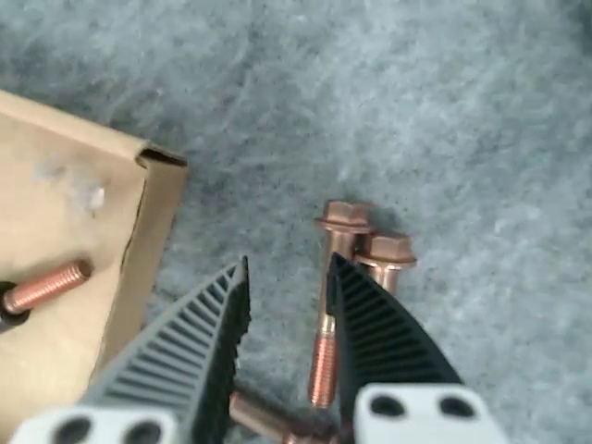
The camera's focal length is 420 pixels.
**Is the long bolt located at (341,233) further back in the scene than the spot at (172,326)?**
yes

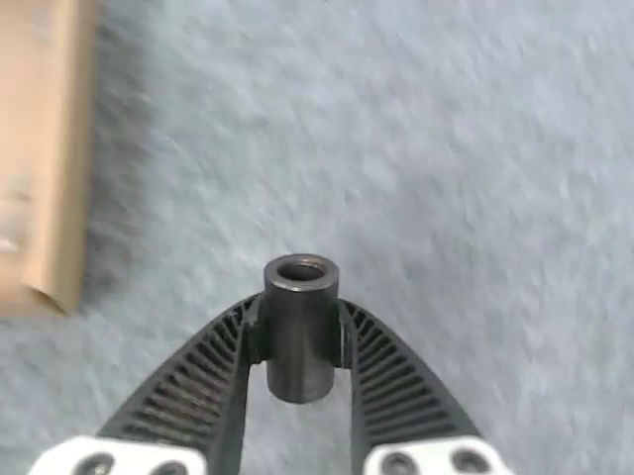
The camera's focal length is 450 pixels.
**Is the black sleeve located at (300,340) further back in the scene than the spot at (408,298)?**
no

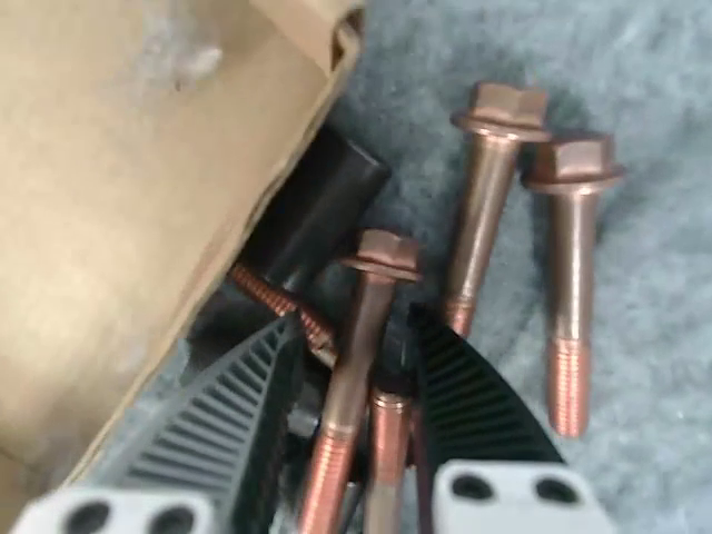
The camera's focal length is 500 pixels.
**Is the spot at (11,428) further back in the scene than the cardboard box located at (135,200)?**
yes

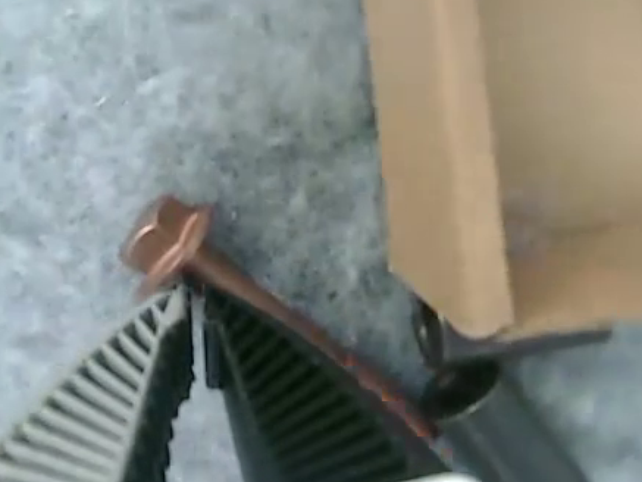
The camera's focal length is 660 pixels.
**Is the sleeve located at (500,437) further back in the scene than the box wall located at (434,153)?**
yes

